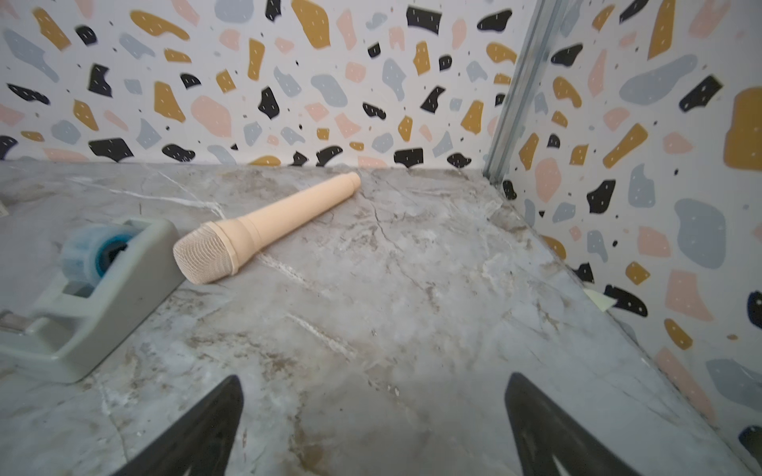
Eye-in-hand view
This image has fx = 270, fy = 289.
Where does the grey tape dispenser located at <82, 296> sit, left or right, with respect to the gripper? left
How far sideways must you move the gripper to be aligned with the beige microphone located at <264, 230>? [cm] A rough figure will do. left 11
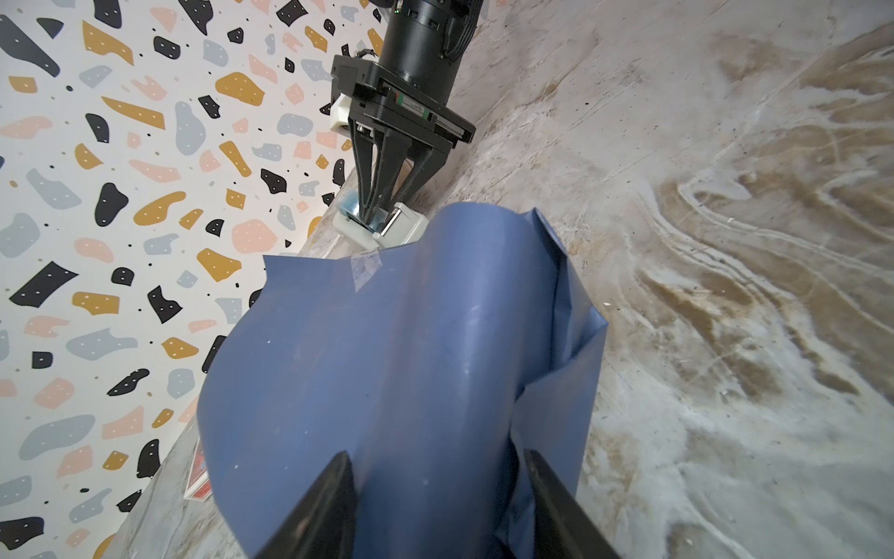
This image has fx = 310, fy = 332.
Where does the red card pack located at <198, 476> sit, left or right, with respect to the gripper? left
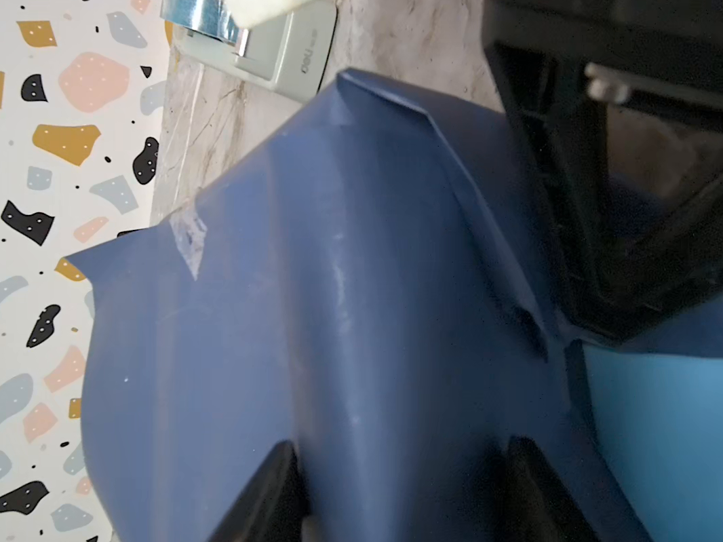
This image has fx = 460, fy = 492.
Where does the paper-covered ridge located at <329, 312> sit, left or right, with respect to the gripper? left
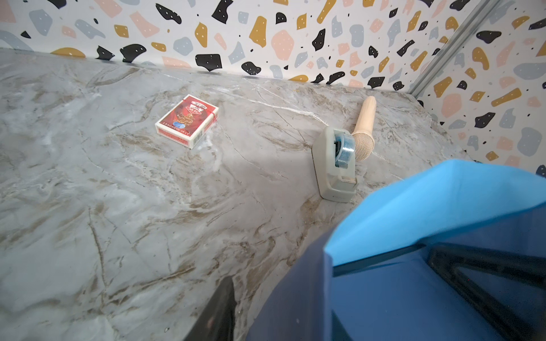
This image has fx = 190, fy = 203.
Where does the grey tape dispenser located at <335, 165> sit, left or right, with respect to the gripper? right
